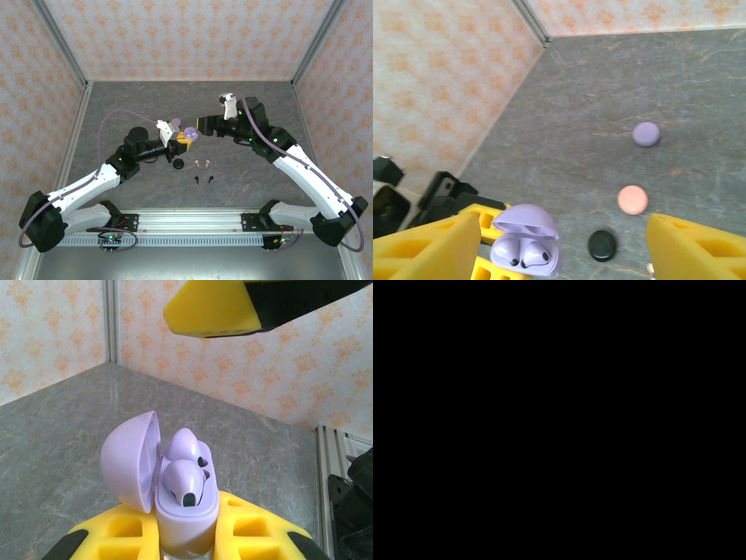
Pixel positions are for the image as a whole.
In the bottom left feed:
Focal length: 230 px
Query: Which has the larger distance to the camera, the lilac charging case @ 187,513 or pixel 117,348? Tell me briefly.
Result: It would be pixel 117,348.
Query: Which has the larger distance to the camera, pixel 342,389 or pixel 289,479? Tell me briefly.
Result: It would be pixel 342,389.
Query: Which has the larger distance to the camera, pixel 342,351 or pixel 318,500? Tell me briefly.
Result: It would be pixel 342,351.
Query: Which has the larger distance to the camera, pixel 115,321 or pixel 74,510? Tell me briefly.
Result: It would be pixel 115,321.
Query: What's the spatial distance between pixel 115,321 and the lilac charging case @ 187,513? Tell me briefly.
Result: It comes to 82 centimeters.
Query: How far off is pixel 74,510 from pixel 117,348? Tell me briefly.
Result: That's roughly 62 centimeters.
